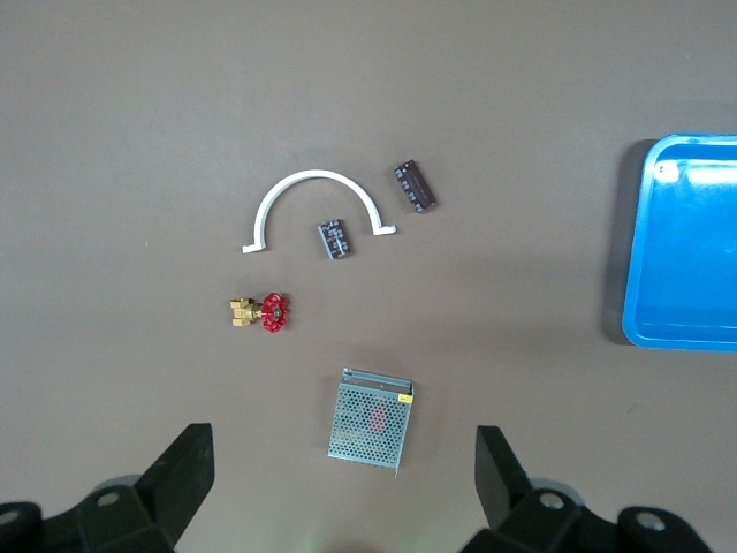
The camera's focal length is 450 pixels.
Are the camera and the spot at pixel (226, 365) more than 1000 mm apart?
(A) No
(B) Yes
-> A
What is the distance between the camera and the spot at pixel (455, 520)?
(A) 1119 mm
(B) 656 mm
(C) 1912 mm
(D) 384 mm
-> B
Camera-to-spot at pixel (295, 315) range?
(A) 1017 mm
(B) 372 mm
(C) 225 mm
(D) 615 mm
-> D
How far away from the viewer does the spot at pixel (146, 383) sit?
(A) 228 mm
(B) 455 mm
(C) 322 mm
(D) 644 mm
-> D
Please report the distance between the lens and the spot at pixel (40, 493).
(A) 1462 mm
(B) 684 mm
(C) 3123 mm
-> B
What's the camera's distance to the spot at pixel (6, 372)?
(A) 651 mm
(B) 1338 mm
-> A
